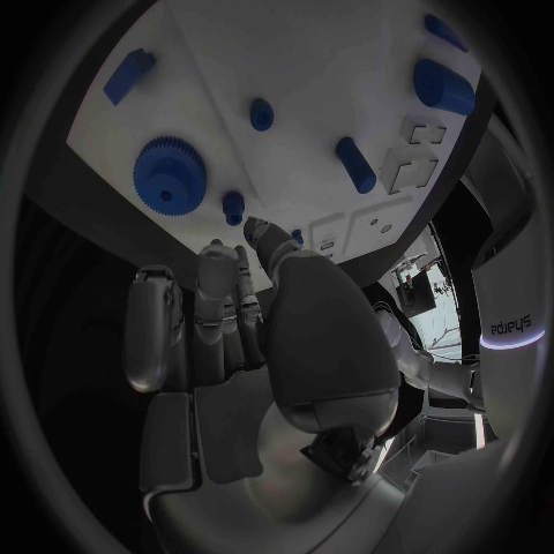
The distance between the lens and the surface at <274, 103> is 7.2 centimeters.
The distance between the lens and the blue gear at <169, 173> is 8.5 centimeters.
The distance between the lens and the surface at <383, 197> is 17.7 centimeters.
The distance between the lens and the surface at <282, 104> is 7.3 centimeters.
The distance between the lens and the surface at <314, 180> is 13.1 centimeters.
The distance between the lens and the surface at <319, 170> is 12.0 centimeters.
